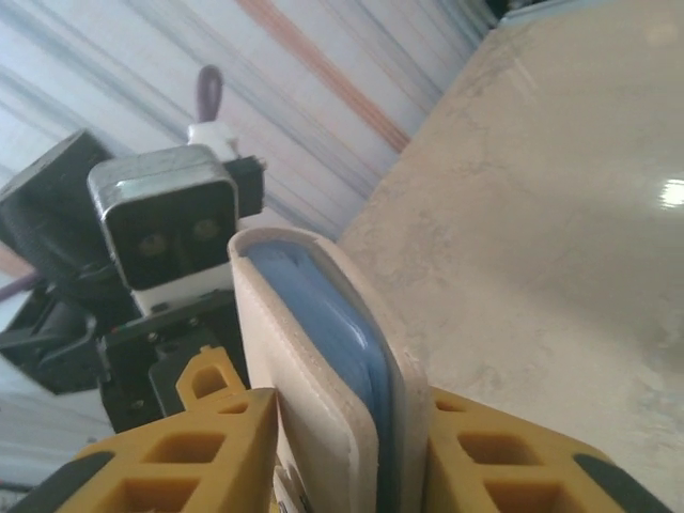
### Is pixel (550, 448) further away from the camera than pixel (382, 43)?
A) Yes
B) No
B

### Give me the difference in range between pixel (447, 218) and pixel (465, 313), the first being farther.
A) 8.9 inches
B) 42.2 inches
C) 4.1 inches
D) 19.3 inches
C

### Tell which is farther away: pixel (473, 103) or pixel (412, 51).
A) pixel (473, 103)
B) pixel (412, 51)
B

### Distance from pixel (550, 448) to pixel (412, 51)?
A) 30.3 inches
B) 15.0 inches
A

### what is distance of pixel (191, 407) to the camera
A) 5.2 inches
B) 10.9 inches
A

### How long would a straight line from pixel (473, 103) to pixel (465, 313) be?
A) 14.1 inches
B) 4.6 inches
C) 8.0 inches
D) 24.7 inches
A

